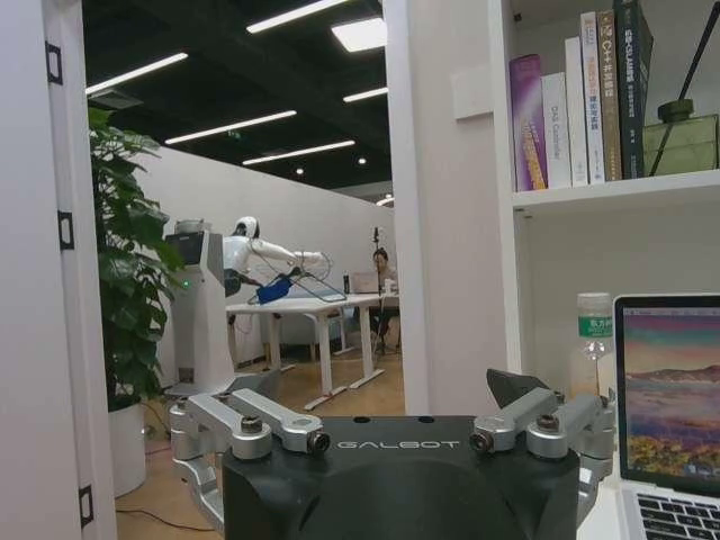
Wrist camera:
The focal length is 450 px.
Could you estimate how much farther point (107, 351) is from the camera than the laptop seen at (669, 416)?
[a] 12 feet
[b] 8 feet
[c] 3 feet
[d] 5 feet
d
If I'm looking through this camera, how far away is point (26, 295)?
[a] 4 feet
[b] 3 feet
a
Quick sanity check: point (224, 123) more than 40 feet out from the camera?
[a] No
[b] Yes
a
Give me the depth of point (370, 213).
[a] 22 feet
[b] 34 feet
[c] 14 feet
a
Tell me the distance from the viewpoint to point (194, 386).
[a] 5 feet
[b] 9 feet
b
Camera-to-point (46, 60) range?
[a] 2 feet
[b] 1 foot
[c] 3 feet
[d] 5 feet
d
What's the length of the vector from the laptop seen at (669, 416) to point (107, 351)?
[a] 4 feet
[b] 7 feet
b
